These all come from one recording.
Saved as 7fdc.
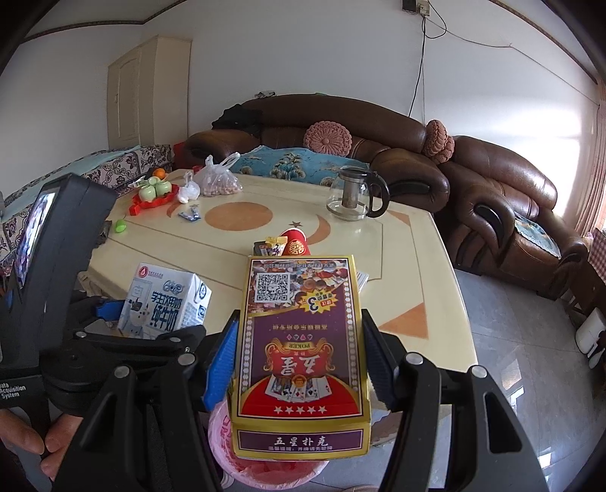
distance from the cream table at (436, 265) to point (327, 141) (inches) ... 53.6
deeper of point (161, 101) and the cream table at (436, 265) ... point (161, 101)
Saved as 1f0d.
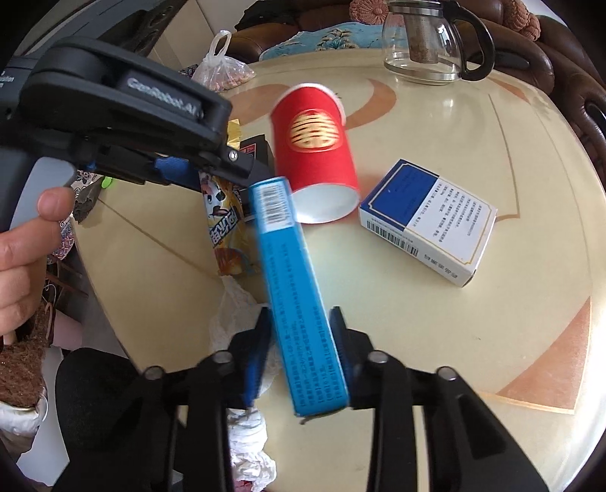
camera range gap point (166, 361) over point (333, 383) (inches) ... 3.2
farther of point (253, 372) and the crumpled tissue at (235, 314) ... crumpled tissue at (235, 314)
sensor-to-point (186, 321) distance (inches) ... 6.6
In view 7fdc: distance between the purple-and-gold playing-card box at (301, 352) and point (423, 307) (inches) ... 16.4
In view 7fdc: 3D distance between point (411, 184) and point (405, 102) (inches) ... 42.9
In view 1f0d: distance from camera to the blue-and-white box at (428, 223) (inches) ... 5.0
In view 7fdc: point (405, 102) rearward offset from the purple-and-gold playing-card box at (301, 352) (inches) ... 58.1
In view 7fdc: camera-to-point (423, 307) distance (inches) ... 16.6
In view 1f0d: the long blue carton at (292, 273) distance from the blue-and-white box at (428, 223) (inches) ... 3.6
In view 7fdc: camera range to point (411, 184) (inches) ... 45.3
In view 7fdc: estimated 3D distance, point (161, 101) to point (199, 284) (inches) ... 111.7
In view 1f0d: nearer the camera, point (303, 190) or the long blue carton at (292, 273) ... long blue carton at (292, 273)
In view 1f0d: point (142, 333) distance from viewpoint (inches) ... 6.9
